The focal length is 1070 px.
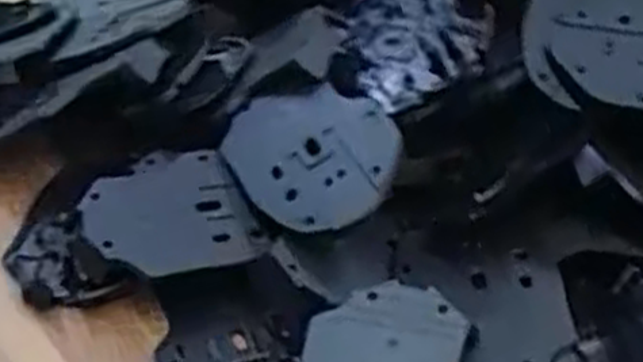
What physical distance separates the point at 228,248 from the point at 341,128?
0.261 ft

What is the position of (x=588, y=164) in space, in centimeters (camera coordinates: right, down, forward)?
(12.8, -0.8, 51.1)

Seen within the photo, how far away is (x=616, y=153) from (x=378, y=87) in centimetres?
12.3

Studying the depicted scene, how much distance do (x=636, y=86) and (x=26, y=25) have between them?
1.175 feet

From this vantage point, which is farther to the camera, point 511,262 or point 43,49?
point 43,49

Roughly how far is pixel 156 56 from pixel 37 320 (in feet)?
0.520

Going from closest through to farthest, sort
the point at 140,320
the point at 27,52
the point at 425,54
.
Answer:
the point at 140,320 < the point at 425,54 < the point at 27,52

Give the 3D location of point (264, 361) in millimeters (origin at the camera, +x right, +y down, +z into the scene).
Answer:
(-25, 80, 474)

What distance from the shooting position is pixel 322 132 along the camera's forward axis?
20.43 inches

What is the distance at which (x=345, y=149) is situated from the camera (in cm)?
50.4

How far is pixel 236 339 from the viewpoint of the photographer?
0.481 metres

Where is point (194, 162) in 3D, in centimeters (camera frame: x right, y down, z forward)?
(-6.5, -1.0, 54.3)

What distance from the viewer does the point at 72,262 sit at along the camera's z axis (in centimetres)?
49.7

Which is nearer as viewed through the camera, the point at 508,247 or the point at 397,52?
the point at 508,247

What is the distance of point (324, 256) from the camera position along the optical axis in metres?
0.489

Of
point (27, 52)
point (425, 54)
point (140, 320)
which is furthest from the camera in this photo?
point (27, 52)

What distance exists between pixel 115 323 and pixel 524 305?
7.28 inches

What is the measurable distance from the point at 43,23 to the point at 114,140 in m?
0.114

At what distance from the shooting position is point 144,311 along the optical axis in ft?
1.593

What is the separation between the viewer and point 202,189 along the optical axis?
0.523 meters

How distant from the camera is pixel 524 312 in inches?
18.75

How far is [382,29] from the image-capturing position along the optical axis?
0.585 m
